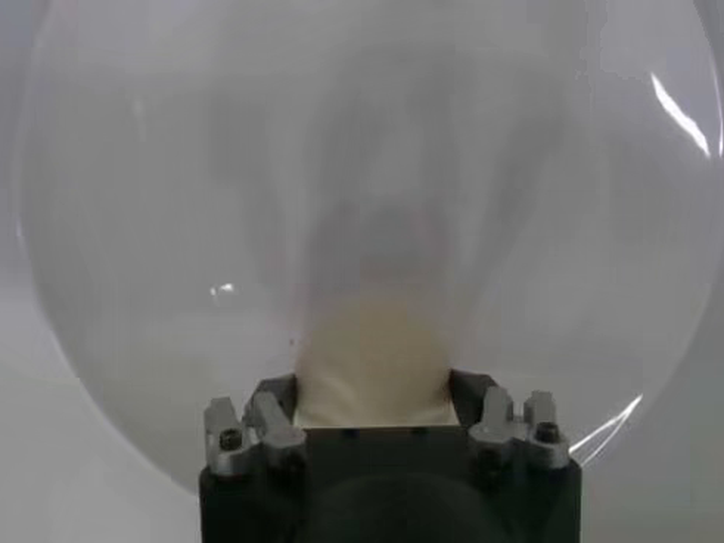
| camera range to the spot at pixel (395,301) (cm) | 24 |
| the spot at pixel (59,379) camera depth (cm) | 23 |
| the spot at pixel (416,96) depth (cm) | 23 |
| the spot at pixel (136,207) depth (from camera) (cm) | 21 |
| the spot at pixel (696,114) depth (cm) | 23 |
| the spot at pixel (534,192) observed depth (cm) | 24 |
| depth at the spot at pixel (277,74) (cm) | 22 |
